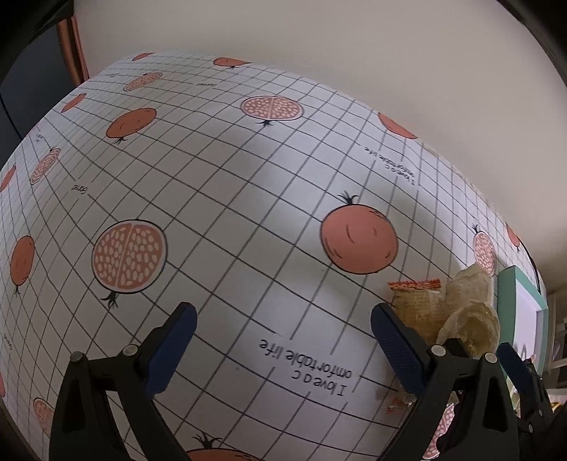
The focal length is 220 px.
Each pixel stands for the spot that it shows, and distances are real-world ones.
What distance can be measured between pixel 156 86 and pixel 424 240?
0.410 meters

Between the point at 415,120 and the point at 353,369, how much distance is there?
35.4 centimetres

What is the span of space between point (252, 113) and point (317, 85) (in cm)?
12.9

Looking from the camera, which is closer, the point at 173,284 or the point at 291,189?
the point at 173,284

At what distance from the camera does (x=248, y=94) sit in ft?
0.747

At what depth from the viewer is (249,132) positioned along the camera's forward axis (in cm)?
19.6

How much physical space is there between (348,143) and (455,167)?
0.651 feet

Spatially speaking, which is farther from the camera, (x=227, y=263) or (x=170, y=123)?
(x=170, y=123)

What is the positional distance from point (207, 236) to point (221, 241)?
11 millimetres

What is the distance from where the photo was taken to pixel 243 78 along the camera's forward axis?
24.7 centimetres

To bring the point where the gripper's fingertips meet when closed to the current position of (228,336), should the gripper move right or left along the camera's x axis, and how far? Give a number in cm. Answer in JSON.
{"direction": "left", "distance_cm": 3.3}

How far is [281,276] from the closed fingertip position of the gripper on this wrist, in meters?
0.019

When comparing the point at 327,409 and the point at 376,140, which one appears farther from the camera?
the point at 376,140

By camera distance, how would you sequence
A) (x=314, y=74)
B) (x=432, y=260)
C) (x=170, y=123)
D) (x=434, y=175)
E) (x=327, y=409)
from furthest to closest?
1. (x=314, y=74)
2. (x=434, y=175)
3. (x=170, y=123)
4. (x=432, y=260)
5. (x=327, y=409)

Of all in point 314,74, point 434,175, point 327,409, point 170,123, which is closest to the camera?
point 327,409

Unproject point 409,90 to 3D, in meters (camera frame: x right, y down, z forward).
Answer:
(0.193, -0.231, 0.228)

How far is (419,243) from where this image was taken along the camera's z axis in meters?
0.173

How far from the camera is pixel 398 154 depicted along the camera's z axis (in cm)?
21.8

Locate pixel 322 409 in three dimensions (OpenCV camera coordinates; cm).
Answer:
(2.7, 11.0, 11.1)

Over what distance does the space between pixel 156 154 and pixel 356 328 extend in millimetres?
229

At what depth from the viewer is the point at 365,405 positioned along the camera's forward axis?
114mm

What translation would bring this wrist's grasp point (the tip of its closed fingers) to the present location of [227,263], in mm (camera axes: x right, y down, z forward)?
(-36, -21, 12)

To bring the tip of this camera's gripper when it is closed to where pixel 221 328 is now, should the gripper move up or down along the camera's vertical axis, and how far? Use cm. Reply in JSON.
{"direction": "down", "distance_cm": 1.9}

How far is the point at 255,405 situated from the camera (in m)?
0.108

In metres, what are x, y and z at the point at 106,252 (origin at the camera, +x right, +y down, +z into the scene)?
(-0.139, 0.007, 0.131)

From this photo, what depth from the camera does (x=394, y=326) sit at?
84 millimetres

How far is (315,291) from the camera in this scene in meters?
0.144
